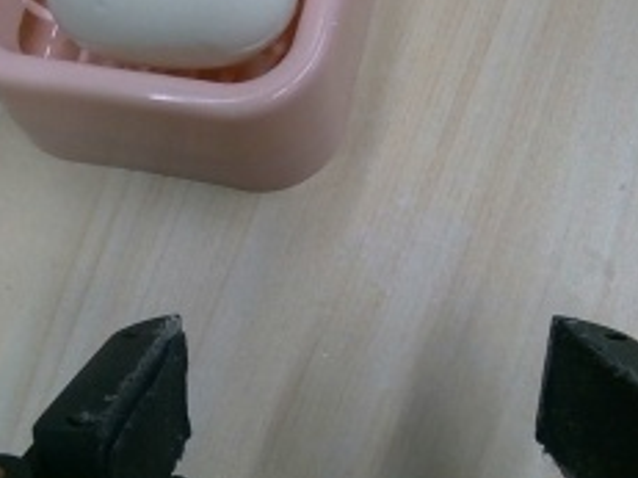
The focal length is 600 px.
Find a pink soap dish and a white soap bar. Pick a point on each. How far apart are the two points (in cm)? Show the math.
Pink soap dish: pixel (241, 125), depth ≈ 12.0 cm
White soap bar: pixel (183, 29), depth ≈ 11.4 cm
Gap in the image plane ≈ 2.0 cm
Depth gap = 12.0 - 11.4 = 0.6 cm
Distance = sqrt(gap in the image plane^2 + depth gap^2) = sqrt(2.0^2 + 0.6^2) = 2.1 cm
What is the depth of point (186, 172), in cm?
14.5
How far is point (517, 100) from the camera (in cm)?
14.8
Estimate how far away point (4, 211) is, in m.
0.151
